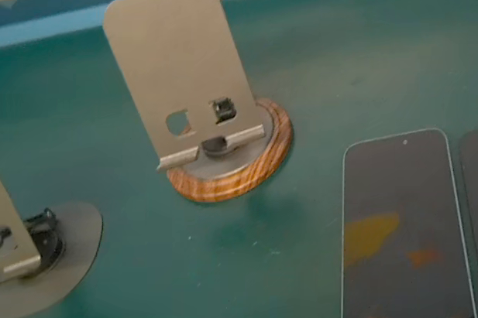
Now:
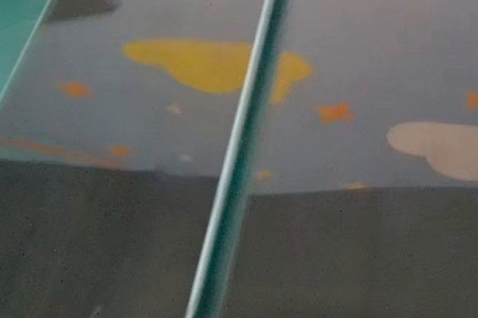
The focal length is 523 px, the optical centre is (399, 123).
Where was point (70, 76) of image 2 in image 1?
[369, 242]
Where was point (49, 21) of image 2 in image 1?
[347, 216]
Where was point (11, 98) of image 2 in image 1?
[345, 261]
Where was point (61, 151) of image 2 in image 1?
[381, 279]
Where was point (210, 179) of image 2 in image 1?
[460, 272]
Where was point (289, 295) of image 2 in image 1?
out of view
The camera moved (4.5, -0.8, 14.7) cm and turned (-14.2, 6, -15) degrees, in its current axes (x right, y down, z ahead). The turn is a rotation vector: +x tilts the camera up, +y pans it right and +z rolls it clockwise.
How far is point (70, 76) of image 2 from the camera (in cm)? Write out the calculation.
Match in image 1: (369, 242)
Lens distortion: small, but non-square pixels can throw off triangulation
Depth by eye ≈ 16.0 cm
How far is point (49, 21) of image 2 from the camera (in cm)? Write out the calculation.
Match in image 1: (347, 216)
Lens distortion: small, but non-square pixels can throw off triangulation
Depth by eye ≈ 16.9 cm
